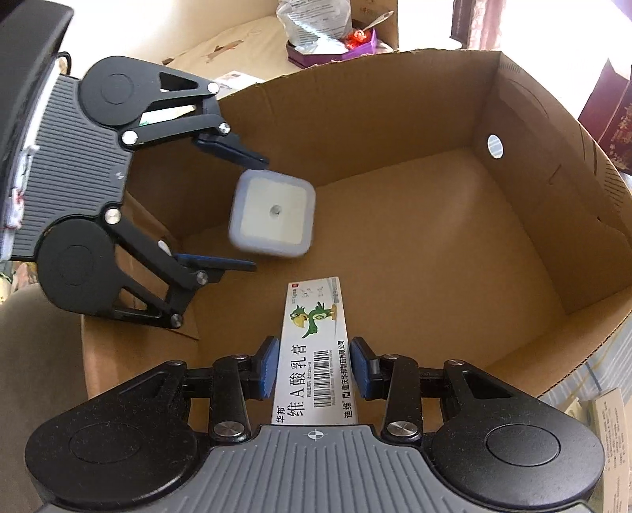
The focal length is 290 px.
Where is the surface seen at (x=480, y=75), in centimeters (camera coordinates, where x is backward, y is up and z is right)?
(-16.3, 15.3, 12.9)

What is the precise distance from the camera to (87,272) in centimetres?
9.9

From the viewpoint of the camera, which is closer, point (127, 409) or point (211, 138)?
point (127, 409)

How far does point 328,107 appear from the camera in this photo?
6.87 inches

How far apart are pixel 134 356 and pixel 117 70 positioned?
0.157m

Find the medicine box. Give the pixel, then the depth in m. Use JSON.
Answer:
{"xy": [313, 347], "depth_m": 0.131}

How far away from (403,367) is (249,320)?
0.482 ft

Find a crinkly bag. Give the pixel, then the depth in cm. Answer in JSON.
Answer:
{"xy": [316, 23], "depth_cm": 70.8}

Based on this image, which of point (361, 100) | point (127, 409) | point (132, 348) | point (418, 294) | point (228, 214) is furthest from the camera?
point (228, 214)

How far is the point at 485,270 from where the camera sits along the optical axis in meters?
0.199

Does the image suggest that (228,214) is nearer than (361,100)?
No

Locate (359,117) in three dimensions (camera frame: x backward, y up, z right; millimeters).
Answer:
(-188, 111, 32)

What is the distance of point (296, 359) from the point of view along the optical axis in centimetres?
12.7

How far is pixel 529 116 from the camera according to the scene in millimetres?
149

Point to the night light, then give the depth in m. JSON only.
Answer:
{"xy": [273, 213], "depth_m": 0.201}

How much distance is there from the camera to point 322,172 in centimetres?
23.3

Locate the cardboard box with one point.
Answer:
(553, 118)

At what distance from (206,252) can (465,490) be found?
24.3cm

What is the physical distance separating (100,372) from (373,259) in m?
0.193

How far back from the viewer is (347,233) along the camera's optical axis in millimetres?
227

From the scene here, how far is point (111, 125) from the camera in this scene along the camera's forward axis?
9.9 cm
